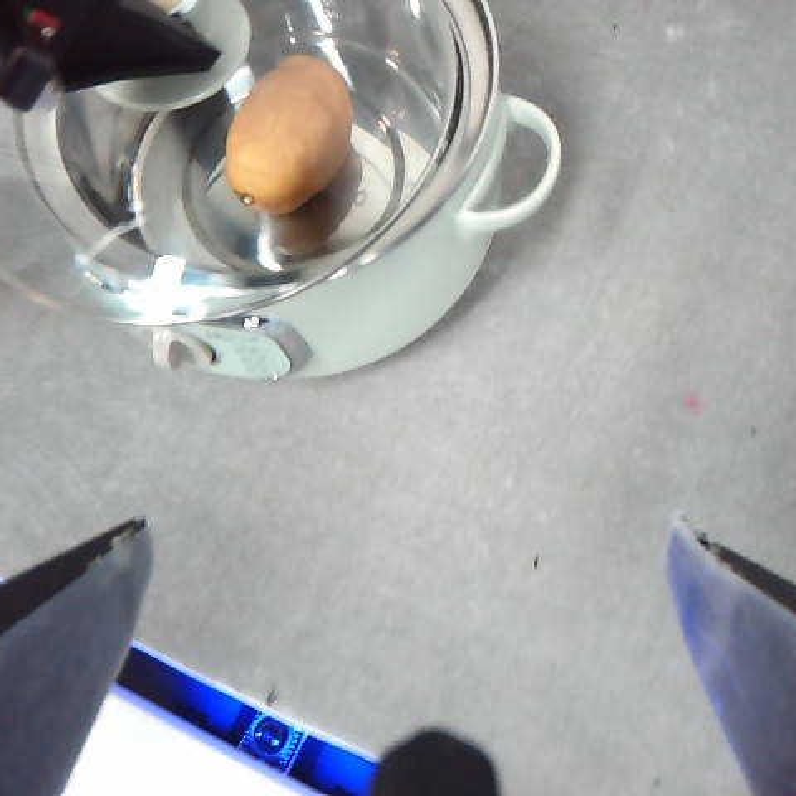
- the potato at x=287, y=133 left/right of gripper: left
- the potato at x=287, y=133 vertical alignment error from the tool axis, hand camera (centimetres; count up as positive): 5.9
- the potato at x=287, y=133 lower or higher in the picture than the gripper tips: higher
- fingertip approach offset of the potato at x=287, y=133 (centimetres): 29.4
